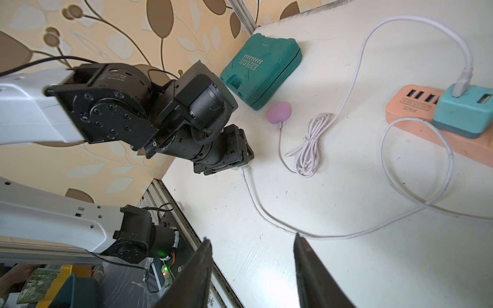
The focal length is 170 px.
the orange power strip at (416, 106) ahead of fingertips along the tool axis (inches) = 6.6
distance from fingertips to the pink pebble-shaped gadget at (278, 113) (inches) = 14.1
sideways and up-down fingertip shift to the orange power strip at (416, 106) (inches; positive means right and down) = [8.5, -1.4]
